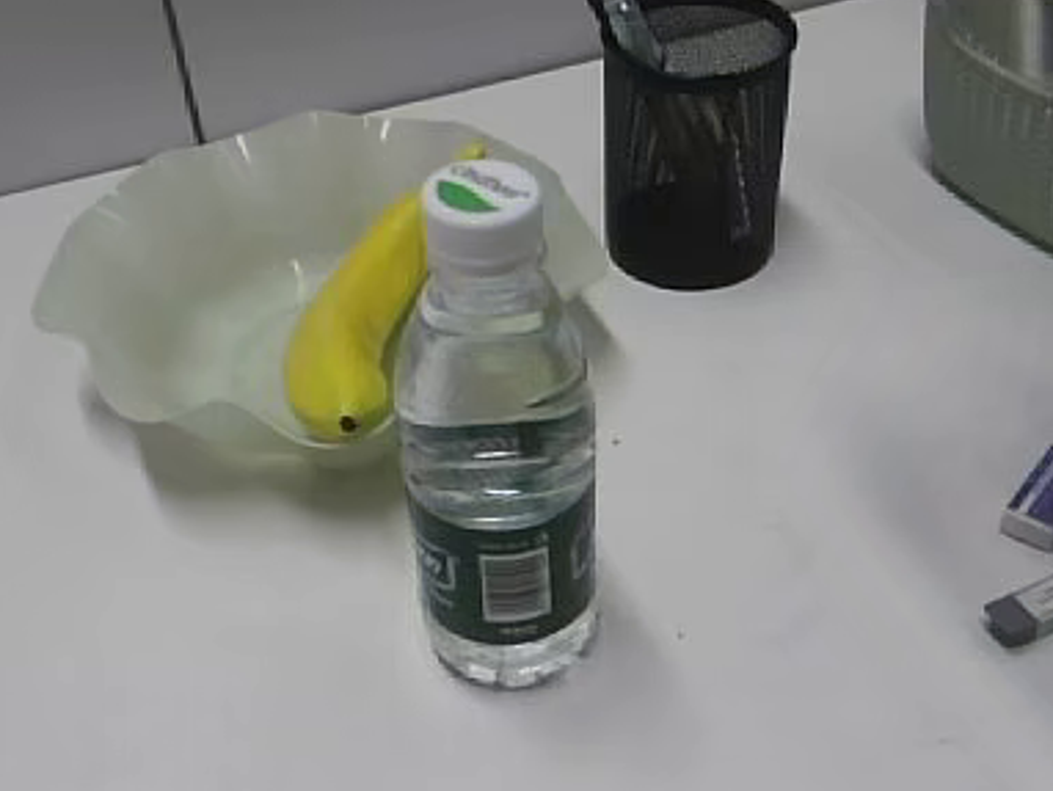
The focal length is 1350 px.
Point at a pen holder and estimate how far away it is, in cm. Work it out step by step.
Location: (693, 133)
Edge pixels: (605, 126), (784, 126)
Size in the image = 784 - 605 = 179 px
Actual size ≈ 7.5 cm
Distance from the camera = focal length · actual size / size in the image = 1350 · 7.5 / 179 = 56.6 cm
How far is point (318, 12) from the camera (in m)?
0.67
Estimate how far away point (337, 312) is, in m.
0.51
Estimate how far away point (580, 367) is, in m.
0.37
